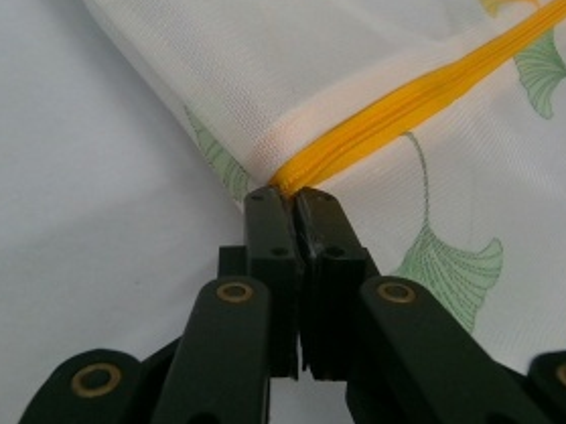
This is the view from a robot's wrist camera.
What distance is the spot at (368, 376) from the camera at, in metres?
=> 0.07 metres.
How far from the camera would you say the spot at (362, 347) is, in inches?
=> 3 inches.
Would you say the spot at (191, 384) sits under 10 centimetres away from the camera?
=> Yes.
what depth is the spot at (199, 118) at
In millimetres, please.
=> 120 millimetres.
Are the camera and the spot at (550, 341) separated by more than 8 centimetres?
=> Yes.
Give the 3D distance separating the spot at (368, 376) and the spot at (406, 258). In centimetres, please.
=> 9 centimetres.
